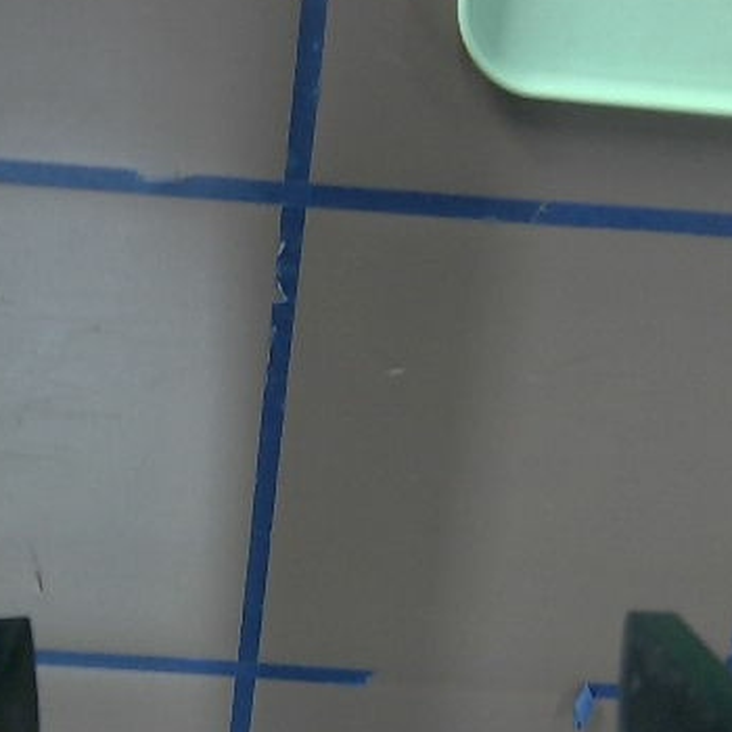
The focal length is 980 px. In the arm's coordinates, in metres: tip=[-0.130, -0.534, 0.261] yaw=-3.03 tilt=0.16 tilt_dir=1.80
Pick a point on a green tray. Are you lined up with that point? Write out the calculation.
Green tray: pixel (705, 7)
Where the gripper would land: (283, 268)
Gap right in the picture ≈ 0.161 m
Gap up in the picture ≈ 0.098 m
Picture right, in the arm's axes = (cos(yaw), sin(yaw)) = (cos(-3.03), sin(-3.03)) = (-0.994, -0.111)
Picture up, in the arm's axes = (-sin(yaw), cos(yaw)) = (0.111, -0.994)
Move = gap right × picture right + gap up × picture up = 0.161 × (-0.994, -0.111) + 0.098 × (0.111, -0.994) = (-0.149, -0.115) m
Target = tip + move = (-0.130, -0.534) + (-0.149, -0.115) = (-0.279, -0.649) m
Distance to move = √((-0.149)² + (-0.115)²) = 0.188 m
Lined up (within 0.02 m)? 0.188 ≥ 0.02, so no
